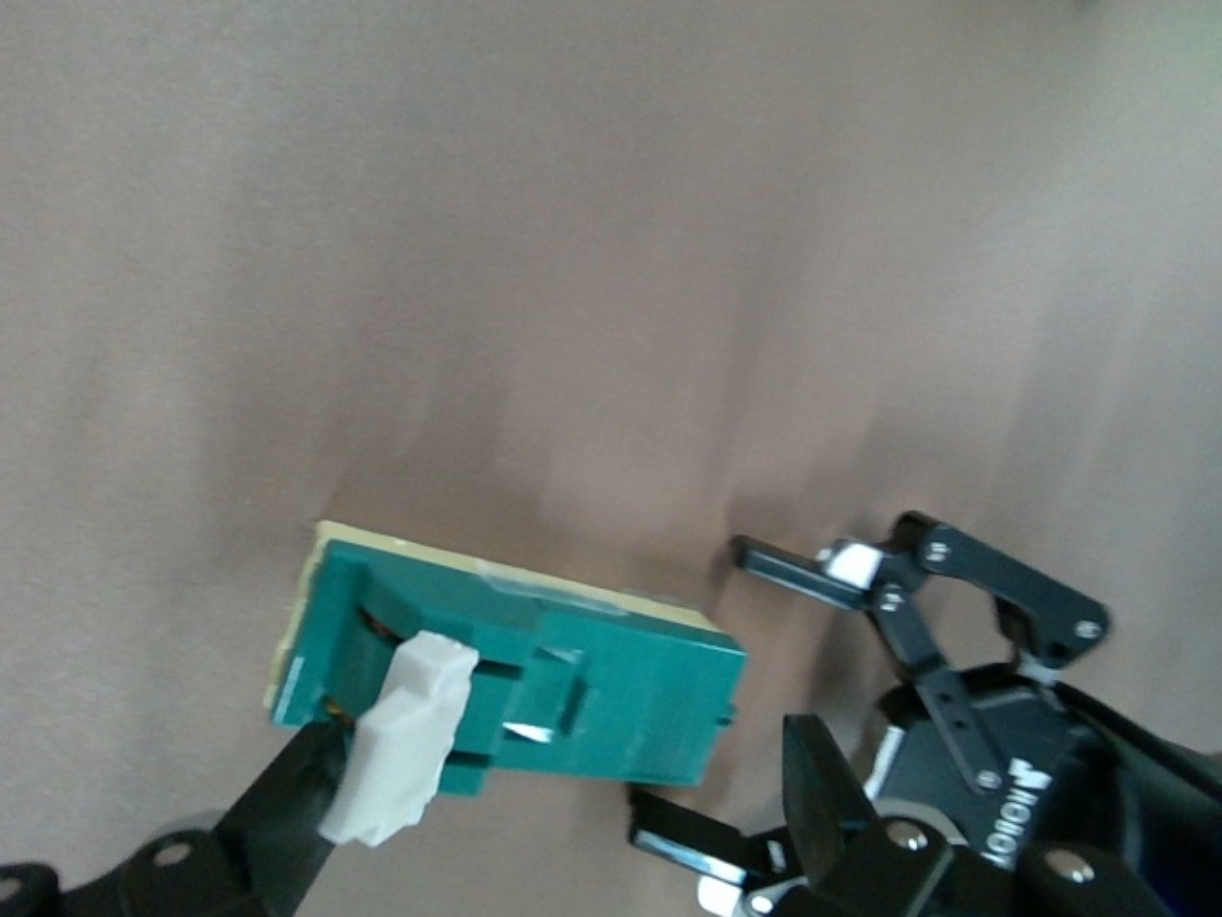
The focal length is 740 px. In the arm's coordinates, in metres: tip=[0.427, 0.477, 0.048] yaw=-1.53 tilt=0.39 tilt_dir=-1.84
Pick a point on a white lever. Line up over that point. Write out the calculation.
White lever: pixel (401, 746)
Going straight down, the gripper lands at: (549, 700)
Offset right in the image ≈ -0.036 m
Offset up in the image ≈ 0.019 m (as if seen from straight overhead; perspective puts the point's pixel below the landing spot)
Image right, in the arm's axes = (cos(yaw), sin(yaw)) = (cos(-1.53), sin(-1.53)) = (0.041, -0.999)
Image up, in the arm's axes = (-sin(yaw), cos(yaw)) = (0.999, 0.041)
Move = offset right · image right + offset up · image up = -0.036 · (0.041, -0.999) + 0.019 · (0.999, 0.041) = (0.018, 0.037) m
New position = tip + move = (0.427, 0.477) + (0.018, 0.037) = (0.445, 0.514) m
Distance to move = √(0.018² + 0.037²) = 0.041 m
Already lined up (within 0.02 m)? 0.041 ≥ 0.02, so no
